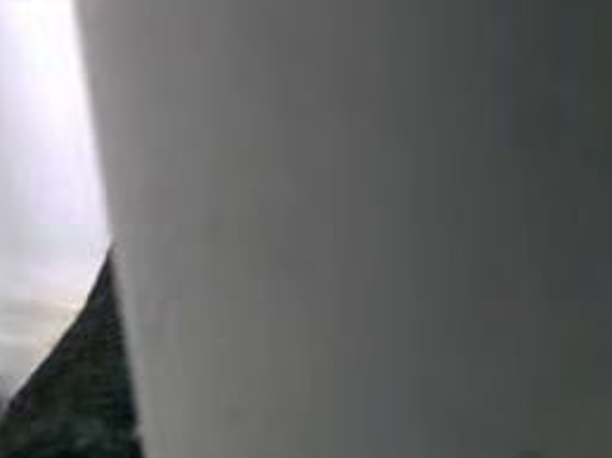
<question>Would you say the surface at column 287, row 114 lies more than 77 mm from where the camera is? Reply YES or NO.</question>
<answer>NO</answer>
<question>Estimate the real-world distance between the surface at column 31, row 400 and the surface at column 251, row 270.</question>
<answer>26 mm</answer>
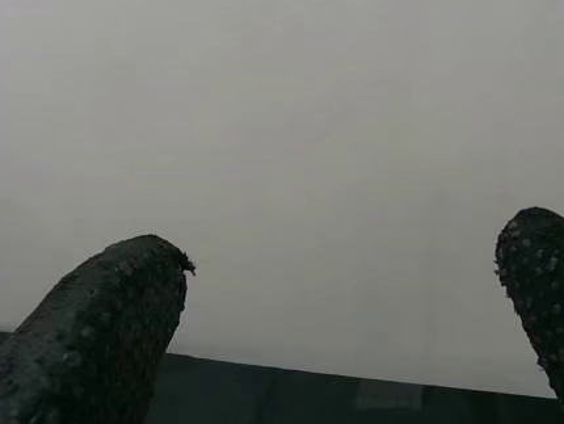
<question>Would you say the surface at column 217, row 40 lies more than 300 mm from where the camera is? Reply YES or NO.</question>
<answer>YES</answer>
<question>Estimate the real-world distance between the surface at column 517, row 159 and the surface at column 354, row 261.</question>
<answer>153 mm</answer>
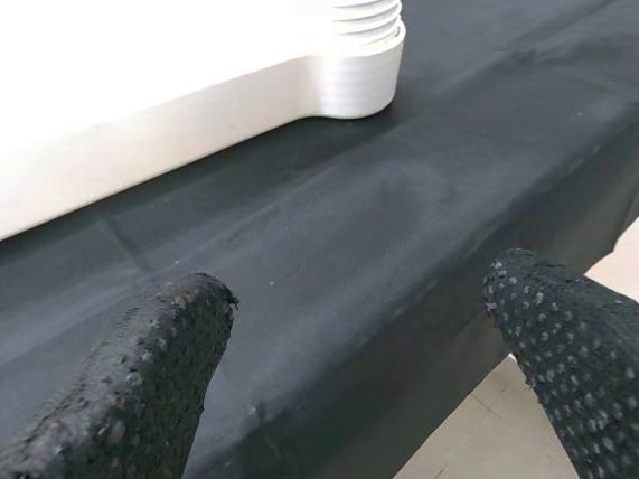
<question>Would you say the surface at column 473, row 93 lies more than 500 mm from where the camera is? Reply YES or NO.</question>
<answer>NO</answer>
<question>Estimate the real-world distance between the surface at column 60, row 196 and the surface at column 432, row 204.</question>
<answer>170 mm</answer>
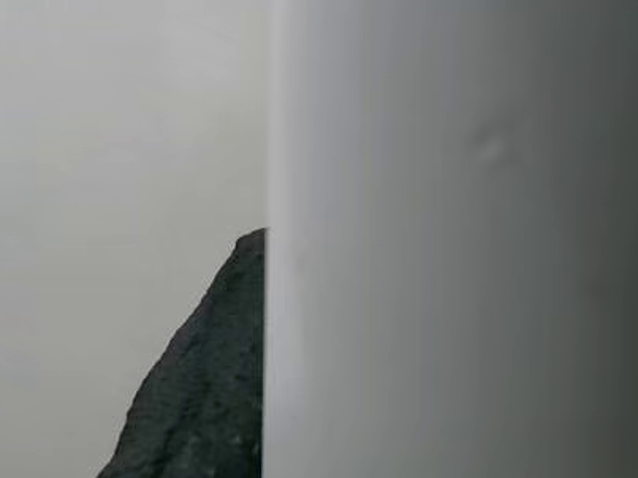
<question>Would you say the surface at column 323, row 398 lies more than 60 mm from where the camera is? Reply YES or NO.</question>
<answer>YES</answer>
<question>Estimate the real-world distance between the surface at column 415, row 472 and the surface at column 323, row 398.</question>
<answer>14 mm</answer>
